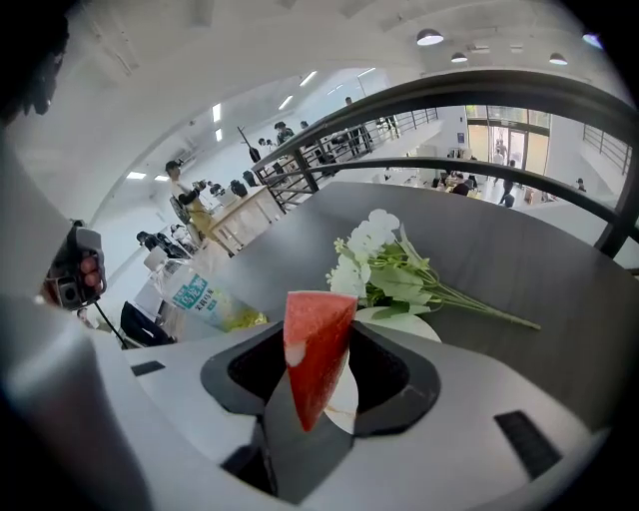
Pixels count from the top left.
Give me the depth of the point at 214,309. I need it in mm.
=> 176
what depth is the point at 355,118 at
I need it in mm.
=> 404
What distance separates the point at 456,310 from the camera? I need it in mm.
=> 141
